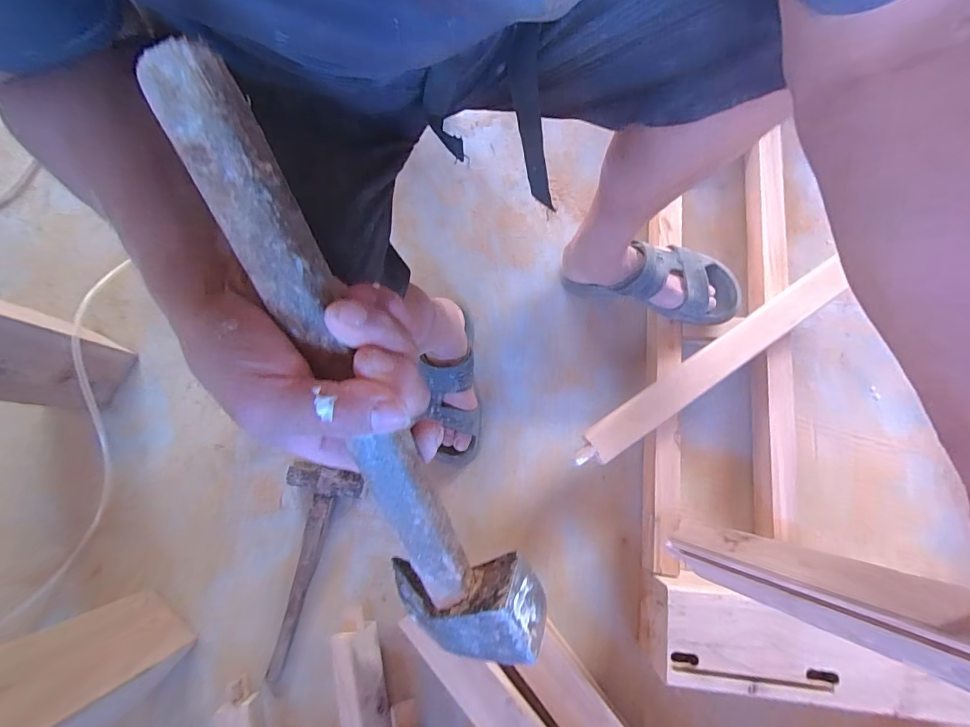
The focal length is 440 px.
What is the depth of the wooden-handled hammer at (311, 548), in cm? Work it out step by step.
Edges: (324, 467), (274, 687)
Physical span parallel to the image plane ~ 34.9 cm
Apparent span = sqrt((324 - 274)**2 + (687 - 467)**2) = 226 px
Distance from the camera = focal length * physical span / apparent span = 440 * 34.9 / 226 = 67.9 cm
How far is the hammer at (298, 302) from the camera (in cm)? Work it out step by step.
Edges: (143, 55), (512, 663)
Physical span parallel to the image plane ~ 34.5 cm
Apparent span = sqrt((512 - 143)**2 + (663 - 55)**2) = 711 px
Distance from the camera = focal length * physical span / apparent span = 440 * 34.5 / 711 = 21.4 cm
